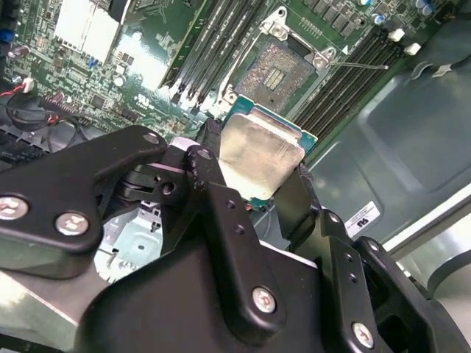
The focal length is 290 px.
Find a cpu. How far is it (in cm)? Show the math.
Location: (261, 151)
Opposite edges: (220, 133), (290, 173)
Apparent span = sqrt((290 - 220)**2 + (173 - 133)**2) = 81 px
Actual span ~ 4.1 cm
Distance = focal length * actual span / apparent span = 290 * 4.1 / 81 = 14.7 cm
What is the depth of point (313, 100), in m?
0.28
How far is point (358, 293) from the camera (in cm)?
8.0
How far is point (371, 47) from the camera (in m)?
0.25
